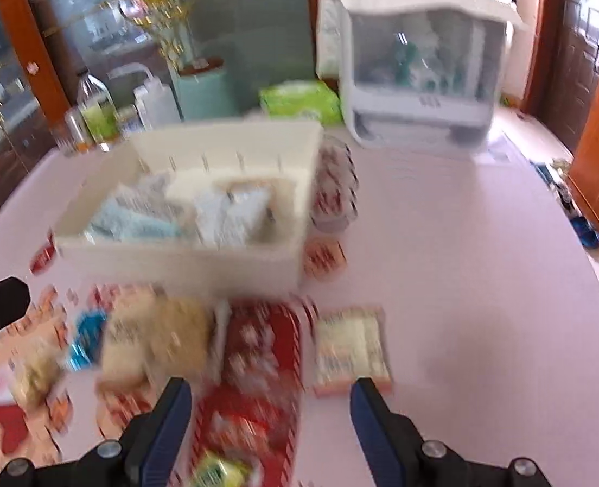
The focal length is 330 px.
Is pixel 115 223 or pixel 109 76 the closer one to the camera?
pixel 115 223

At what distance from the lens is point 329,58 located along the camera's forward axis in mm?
553

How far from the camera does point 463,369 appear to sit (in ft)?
0.93

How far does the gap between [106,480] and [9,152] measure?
1.72m

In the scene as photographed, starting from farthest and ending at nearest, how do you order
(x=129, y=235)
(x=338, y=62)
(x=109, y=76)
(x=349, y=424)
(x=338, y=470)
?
(x=109, y=76) > (x=338, y=62) > (x=129, y=235) > (x=349, y=424) > (x=338, y=470)

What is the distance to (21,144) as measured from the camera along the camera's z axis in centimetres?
122.1

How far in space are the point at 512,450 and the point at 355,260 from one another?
10.63 inches

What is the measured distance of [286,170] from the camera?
1.628 ft

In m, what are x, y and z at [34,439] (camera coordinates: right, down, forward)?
(-0.297, 0.207, 0.232)

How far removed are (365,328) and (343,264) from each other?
97mm

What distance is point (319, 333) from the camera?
30.6 cm

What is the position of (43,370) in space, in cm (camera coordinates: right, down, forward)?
(-28.7, 13.2, 27.0)

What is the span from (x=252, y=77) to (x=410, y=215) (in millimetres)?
474

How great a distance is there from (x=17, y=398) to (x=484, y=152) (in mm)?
811

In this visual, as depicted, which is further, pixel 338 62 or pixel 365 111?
pixel 338 62

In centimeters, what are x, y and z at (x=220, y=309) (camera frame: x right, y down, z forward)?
(-8.0, 6.6, 32.6)

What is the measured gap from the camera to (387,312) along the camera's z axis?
33.1cm

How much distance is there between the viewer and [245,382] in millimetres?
284

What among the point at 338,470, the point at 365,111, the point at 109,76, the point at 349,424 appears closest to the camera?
the point at 338,470

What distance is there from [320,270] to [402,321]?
107mm

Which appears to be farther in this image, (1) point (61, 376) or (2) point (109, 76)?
(2) point (109, 76)

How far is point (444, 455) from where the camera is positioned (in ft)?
0.22

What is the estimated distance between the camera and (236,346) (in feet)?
0.98
